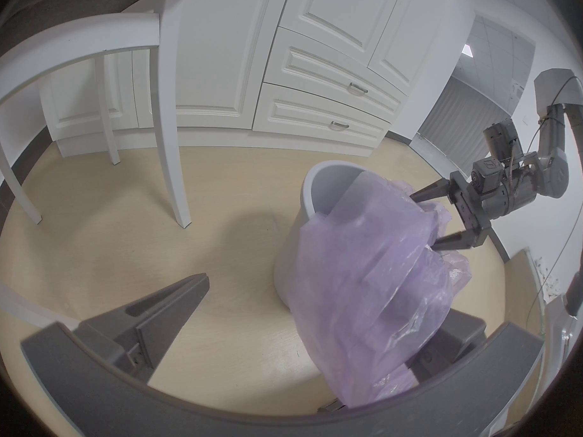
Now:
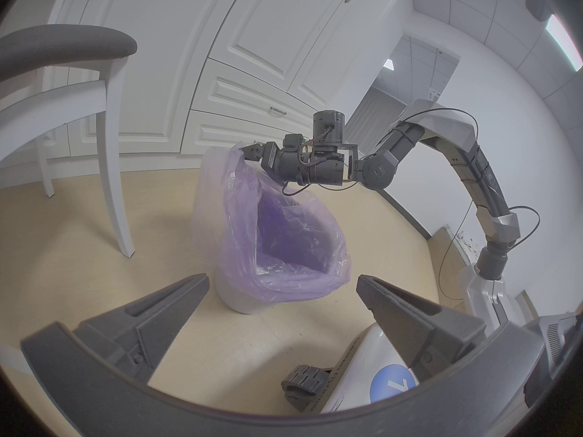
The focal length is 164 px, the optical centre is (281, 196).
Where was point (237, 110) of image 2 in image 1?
[314, 85]
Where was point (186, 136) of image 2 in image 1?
[259, 111]
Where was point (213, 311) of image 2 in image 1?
[264, 305]
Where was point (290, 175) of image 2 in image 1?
moved
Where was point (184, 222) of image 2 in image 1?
[250, 200]
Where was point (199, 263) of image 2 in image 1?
[259, 246]
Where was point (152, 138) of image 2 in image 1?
[223, 112]
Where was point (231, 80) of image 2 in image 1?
[306, 50]
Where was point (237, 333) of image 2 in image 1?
[285, 337]
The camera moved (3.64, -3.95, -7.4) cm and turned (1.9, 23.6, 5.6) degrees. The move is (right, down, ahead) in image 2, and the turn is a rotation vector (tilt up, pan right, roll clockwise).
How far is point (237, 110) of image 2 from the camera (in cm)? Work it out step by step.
In image 1: (314, 85)
Lens distortion: too large to triangulate
Depth ≈ 60.4 cm
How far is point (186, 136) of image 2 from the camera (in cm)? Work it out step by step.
In image 1: (259, 111)
Lens distortion: too large to triangulate
Depth ≈ 54.3 cm
